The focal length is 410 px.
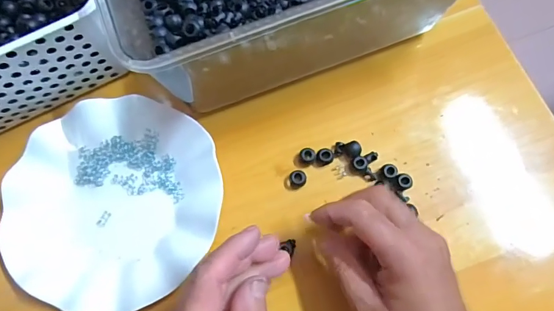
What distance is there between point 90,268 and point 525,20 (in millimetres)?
2233

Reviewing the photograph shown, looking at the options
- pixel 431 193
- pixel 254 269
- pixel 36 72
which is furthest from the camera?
pixel 431 193

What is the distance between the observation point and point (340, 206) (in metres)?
0.30

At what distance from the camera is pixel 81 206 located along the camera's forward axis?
1.196ft

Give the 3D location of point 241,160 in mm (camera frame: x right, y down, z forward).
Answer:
(-32, 5, 374)

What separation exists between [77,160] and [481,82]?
0.39m

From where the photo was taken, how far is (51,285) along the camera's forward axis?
0.33 meters

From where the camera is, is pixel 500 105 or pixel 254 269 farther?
pixel 500 105

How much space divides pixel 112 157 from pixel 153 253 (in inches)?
3.84

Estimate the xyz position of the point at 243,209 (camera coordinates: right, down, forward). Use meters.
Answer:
(-0.030, 0.048, 0.364)

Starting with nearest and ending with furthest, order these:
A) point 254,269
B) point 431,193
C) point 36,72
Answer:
point 254,269 < point 36,72 < point 431,193

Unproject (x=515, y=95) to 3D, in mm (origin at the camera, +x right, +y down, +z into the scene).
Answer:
(230, -58, 393)

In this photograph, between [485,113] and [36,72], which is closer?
[36,72]

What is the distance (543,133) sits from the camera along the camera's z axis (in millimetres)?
380

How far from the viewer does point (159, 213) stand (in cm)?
36.3

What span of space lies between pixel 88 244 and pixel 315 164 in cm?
21.2

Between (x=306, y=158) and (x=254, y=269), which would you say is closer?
(x=254, y=269)

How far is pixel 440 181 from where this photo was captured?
372mm

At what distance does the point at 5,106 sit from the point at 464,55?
1.387 ft

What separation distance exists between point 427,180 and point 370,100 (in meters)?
0.09

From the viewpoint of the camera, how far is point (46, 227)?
1.154 feet

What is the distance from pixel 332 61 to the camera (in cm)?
37.1

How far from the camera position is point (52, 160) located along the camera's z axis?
368 mm
